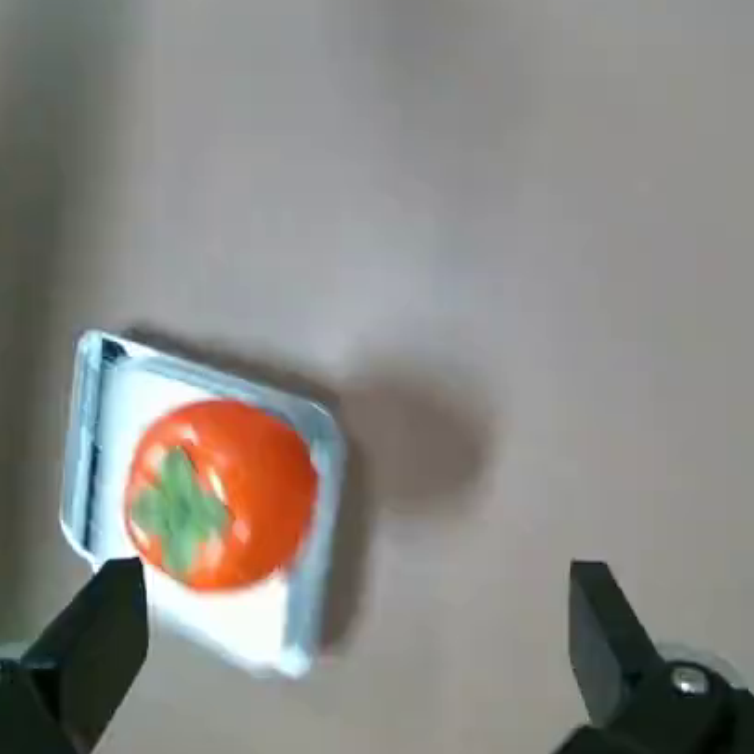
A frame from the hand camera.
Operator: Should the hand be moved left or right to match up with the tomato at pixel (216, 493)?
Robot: Looks like left.
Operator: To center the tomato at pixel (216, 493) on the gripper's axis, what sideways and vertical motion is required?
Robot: It's 0.076 meters to the left and 0.046 meters down.
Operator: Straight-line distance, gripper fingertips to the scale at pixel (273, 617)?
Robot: 0.300 meters away.
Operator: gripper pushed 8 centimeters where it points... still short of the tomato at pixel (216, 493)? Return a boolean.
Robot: true
